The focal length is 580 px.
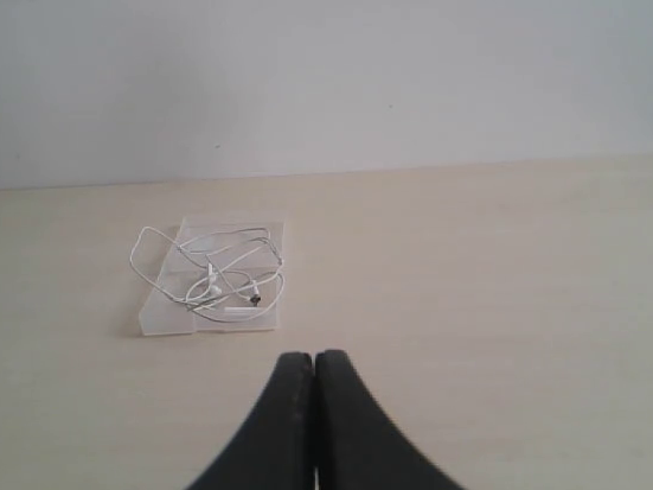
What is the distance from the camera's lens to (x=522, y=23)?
61.4 centimetres

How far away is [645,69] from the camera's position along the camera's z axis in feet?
2.112

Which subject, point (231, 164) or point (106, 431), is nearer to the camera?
point (106, 431)

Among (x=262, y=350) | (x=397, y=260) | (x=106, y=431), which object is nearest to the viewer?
(x=106, y=431)

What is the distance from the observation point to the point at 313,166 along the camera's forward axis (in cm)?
70.8

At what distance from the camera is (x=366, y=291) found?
49.5cm

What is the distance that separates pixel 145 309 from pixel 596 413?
0.340m

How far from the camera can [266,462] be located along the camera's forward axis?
7.8cm

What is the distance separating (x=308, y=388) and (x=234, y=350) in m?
0.348

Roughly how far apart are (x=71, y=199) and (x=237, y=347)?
1.200ft

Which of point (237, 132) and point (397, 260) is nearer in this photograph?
point (397, 260)

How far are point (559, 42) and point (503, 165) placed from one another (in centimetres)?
14.6

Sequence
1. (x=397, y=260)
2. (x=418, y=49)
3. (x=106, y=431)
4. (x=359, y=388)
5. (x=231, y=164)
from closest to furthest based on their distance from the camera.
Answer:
(x=359, y=388) → (x=106, y=431) → (x=397, y=260) → (x=418, y=49) → (x=231, y=164)

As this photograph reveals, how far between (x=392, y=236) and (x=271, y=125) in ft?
0.693

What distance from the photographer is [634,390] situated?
388 millimetres

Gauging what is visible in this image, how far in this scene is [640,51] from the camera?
2.074 ft

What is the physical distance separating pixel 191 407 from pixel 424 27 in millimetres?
448

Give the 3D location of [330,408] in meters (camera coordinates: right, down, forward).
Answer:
(0.001, 0.026, 0.094)

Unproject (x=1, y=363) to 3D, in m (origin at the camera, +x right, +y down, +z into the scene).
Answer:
(-0.245, 0.089, 0.437)

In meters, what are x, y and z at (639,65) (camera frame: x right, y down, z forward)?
(0.335, -0.192, 0.642)

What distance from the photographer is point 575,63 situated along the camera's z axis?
0.639 m

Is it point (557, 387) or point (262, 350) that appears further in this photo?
point (262, 350)

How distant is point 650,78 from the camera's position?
0.650 meters
